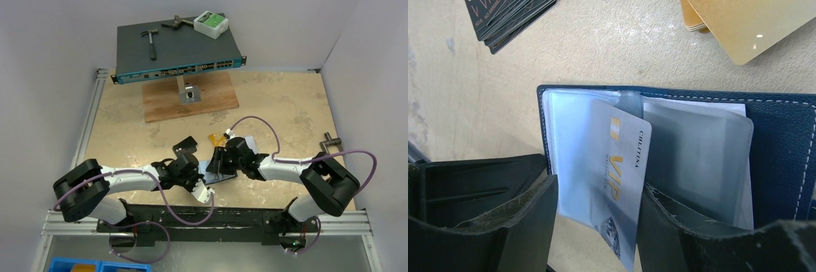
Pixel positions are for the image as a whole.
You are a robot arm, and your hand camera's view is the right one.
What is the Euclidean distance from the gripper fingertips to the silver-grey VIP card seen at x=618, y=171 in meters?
0.025
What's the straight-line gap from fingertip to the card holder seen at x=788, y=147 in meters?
0.097
